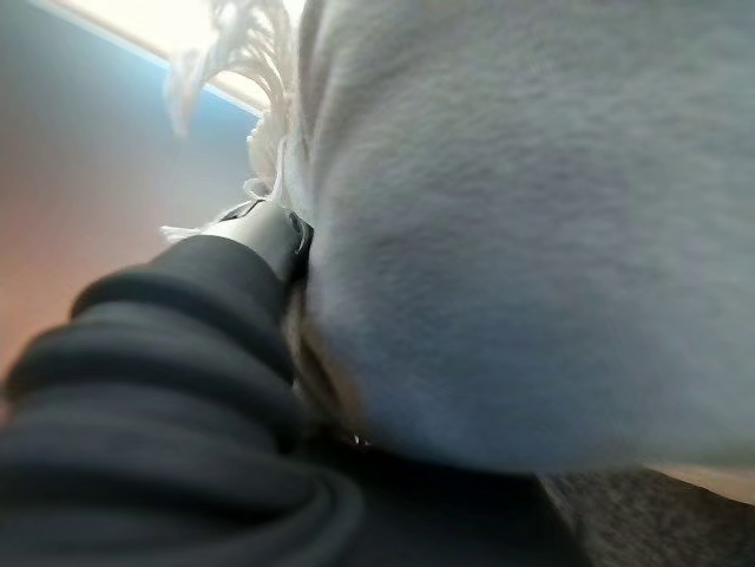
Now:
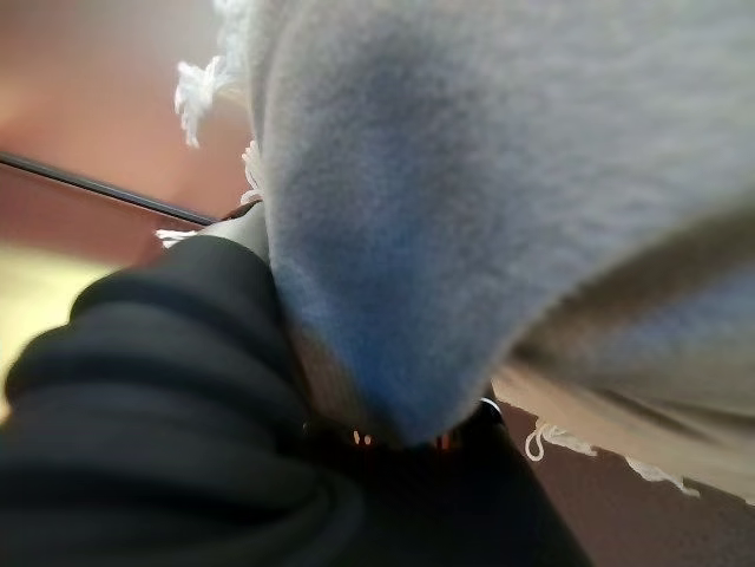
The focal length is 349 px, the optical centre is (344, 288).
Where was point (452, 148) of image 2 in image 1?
moved
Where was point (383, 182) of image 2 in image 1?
moved
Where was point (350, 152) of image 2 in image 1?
moved
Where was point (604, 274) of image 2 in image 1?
moved
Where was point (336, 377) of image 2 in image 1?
moved
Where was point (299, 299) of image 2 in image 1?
moved
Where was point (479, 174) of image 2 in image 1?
moved
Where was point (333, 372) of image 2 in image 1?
moved
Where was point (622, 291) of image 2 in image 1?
moved
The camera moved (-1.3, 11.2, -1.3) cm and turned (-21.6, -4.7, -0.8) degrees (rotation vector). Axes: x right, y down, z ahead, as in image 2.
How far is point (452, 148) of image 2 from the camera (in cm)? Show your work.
In image 1: it moved, so can't triangulate
Depth by eye ≈ 5.4 cm
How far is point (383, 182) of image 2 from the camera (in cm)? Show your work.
In image 1: it moved, so can't triangulate
Depth by eye ≈ 6.2 cm
